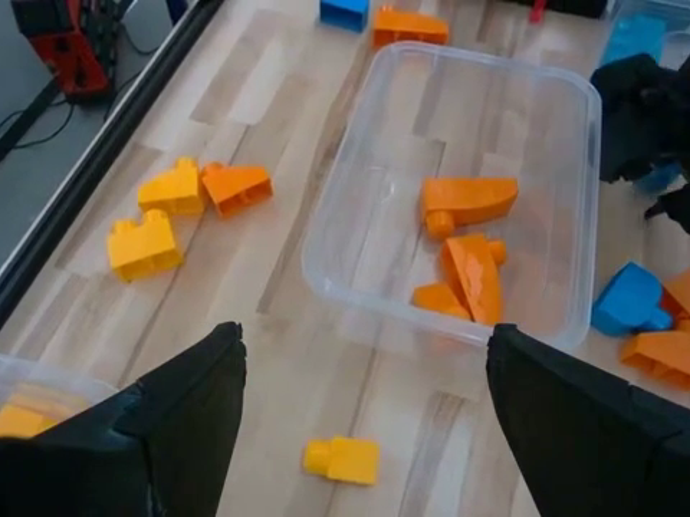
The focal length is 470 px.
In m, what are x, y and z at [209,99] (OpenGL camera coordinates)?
(-0.170, 0.199, -0.576)

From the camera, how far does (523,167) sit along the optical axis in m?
0.533

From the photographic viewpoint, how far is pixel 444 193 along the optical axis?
47.4 cm

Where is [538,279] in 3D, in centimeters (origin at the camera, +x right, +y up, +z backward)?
(19.2, -2.1, -46.9)

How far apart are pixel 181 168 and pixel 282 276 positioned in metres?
0.161

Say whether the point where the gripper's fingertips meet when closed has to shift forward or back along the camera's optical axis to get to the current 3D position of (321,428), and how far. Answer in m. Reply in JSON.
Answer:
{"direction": "forward", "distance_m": 0.289}

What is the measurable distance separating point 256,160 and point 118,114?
0.179 metres

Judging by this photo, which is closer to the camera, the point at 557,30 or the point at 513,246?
the point at 513,246

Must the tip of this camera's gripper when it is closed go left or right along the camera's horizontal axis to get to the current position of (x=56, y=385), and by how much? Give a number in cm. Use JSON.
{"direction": "left", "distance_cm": 17.7}

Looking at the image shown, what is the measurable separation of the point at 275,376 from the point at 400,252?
176 mm

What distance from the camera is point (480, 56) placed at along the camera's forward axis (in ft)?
1.340

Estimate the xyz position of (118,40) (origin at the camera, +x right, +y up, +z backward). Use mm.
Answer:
(-913, 879, -1835)

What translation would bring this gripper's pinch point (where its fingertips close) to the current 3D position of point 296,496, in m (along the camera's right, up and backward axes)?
(-0.045, -0.174, -0.265)

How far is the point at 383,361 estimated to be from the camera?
428 millimetres

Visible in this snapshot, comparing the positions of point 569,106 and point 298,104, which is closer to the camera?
point 569,106

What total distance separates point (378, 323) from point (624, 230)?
0.923 ft

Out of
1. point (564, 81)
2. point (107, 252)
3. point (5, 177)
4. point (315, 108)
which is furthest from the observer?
point (5, 177)

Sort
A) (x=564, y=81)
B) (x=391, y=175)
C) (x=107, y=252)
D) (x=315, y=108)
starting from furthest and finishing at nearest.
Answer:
(x=315, y=108), (x=391, y=175), (x=107, y=252), (x=564, y=81)

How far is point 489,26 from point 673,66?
0.746ft

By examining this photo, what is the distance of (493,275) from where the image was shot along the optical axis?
0.433 m

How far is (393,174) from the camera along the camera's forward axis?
52.6cm

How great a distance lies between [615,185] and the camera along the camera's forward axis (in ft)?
1.716

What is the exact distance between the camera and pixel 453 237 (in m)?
0.487

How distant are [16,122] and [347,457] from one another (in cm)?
188.1

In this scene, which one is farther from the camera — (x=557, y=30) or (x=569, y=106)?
(x=557, y=30)

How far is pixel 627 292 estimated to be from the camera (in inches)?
16.91

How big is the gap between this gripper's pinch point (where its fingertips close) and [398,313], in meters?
0.190
